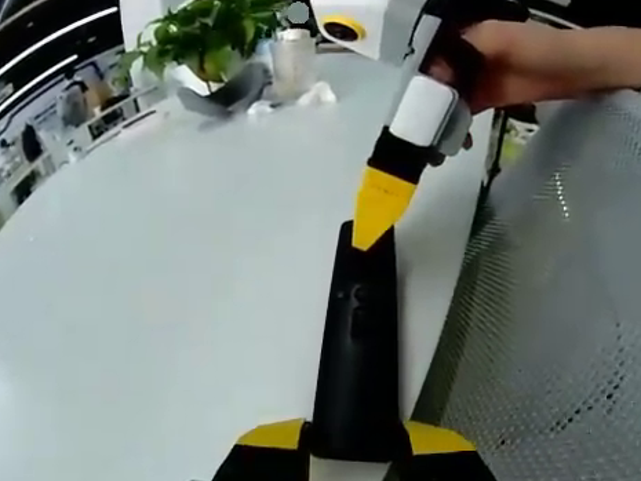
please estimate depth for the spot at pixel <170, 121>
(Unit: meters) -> 0.592
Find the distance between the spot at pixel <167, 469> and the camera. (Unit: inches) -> 4.0
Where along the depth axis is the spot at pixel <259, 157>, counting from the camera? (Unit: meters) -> 0.335
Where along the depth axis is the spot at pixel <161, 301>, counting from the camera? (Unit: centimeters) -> 18.8
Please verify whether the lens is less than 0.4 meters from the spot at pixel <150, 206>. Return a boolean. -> true
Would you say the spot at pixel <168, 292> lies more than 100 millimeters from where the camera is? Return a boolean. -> true
